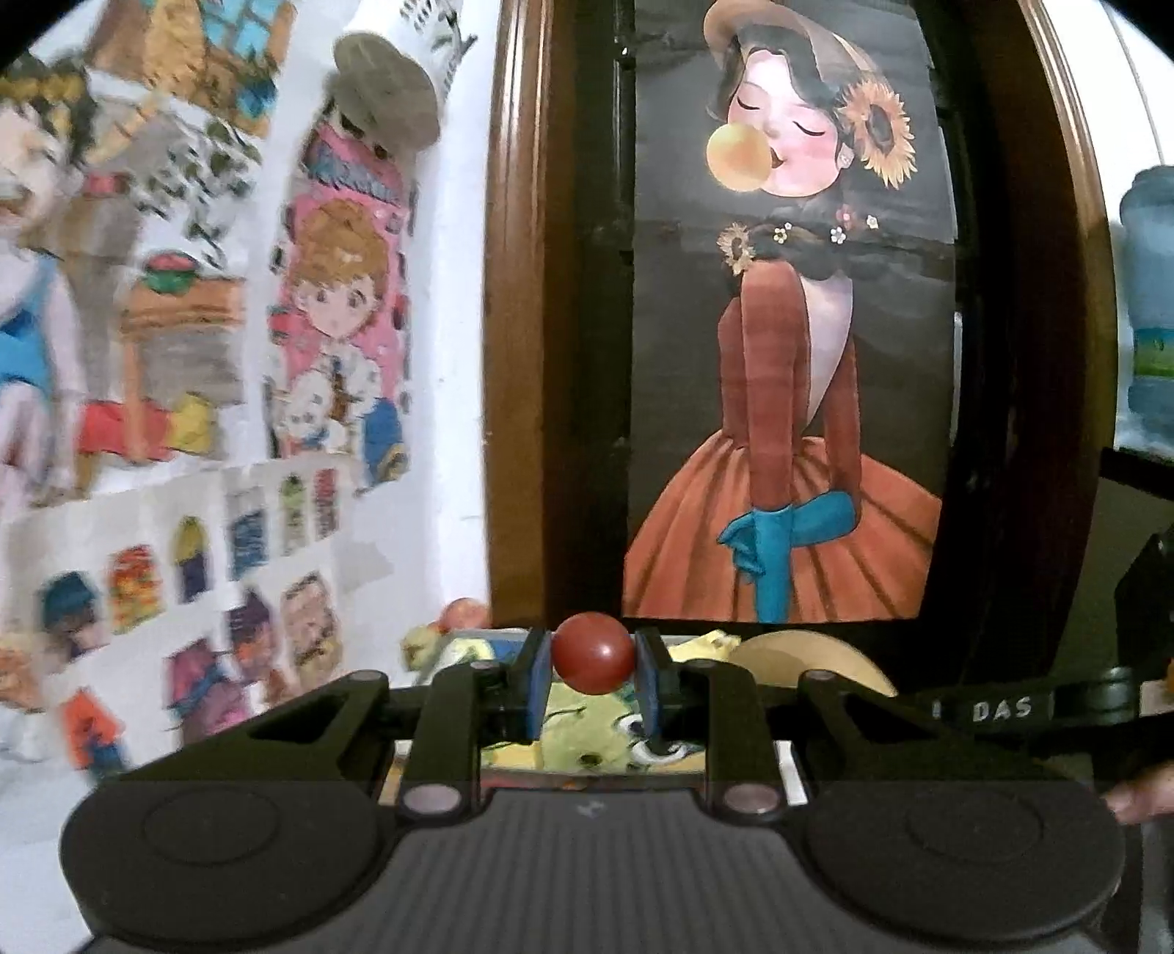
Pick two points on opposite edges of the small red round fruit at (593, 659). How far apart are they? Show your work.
True span: about 2.1 cm
Endpoints: (593, 612), (593, 695)
Span in pixels = 695 - 612 = 83 px
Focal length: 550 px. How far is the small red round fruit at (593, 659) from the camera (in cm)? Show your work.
Distance = focal length * true span / span in pixels = 550 * 2.1 / 83 = 13.9 cm
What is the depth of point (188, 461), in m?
0.282
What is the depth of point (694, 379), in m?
0.864
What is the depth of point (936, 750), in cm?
6.2
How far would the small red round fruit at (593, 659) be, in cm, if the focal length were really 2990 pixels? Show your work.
Distance = focal length * true span / span in pixels = 2990 * 2.1 / 83 = 75.7 cm
